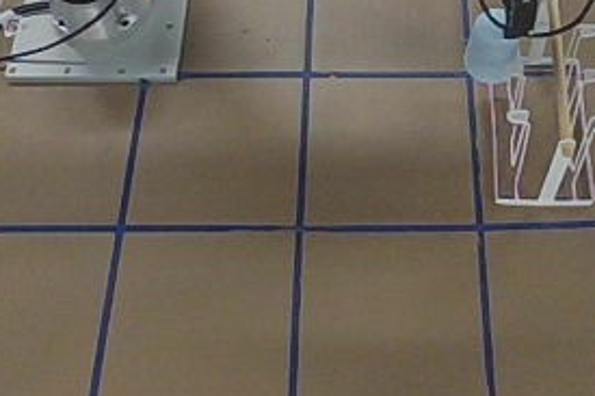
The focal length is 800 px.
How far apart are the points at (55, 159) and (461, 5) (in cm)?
63.8
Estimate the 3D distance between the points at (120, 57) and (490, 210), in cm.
58.7
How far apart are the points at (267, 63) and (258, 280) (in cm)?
33.2
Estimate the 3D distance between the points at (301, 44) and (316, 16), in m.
0.06
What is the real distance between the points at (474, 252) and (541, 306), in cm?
10.8
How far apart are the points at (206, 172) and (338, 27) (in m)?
0.30
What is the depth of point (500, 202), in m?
1.08
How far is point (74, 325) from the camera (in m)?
1.00
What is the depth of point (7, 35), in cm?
121.3
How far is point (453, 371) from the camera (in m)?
0.97
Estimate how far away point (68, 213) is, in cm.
107.6
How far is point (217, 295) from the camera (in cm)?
102.1
